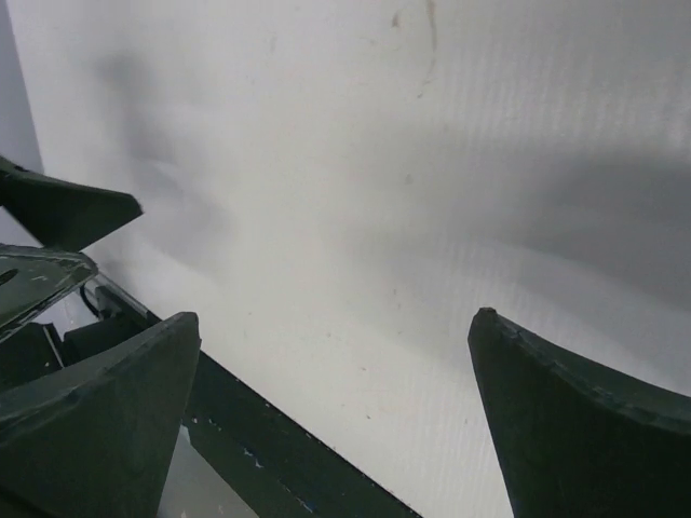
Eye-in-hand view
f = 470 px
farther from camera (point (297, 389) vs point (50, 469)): Point (297, 389).
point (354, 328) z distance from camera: 9 inches.
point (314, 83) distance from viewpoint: 9 inches.
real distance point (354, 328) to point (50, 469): 7 inches.
